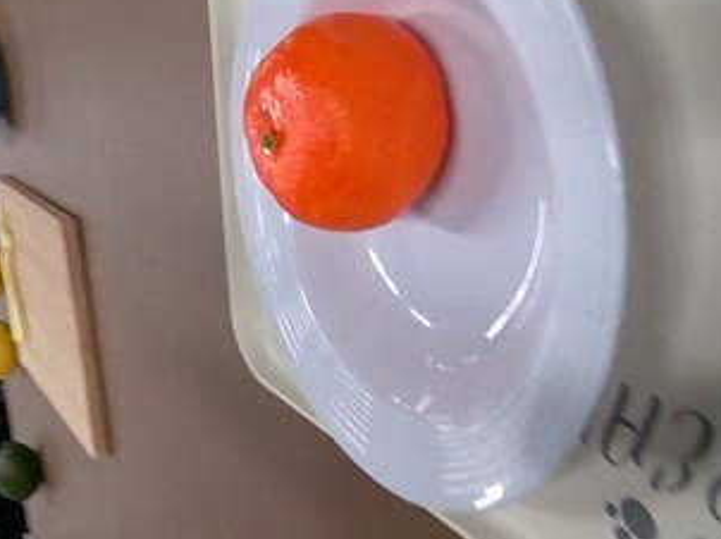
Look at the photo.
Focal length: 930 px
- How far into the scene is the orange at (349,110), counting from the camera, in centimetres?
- 29.6cm.
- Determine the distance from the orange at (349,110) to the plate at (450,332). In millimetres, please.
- 105mm.
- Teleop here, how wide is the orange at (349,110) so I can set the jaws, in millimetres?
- 71mm.
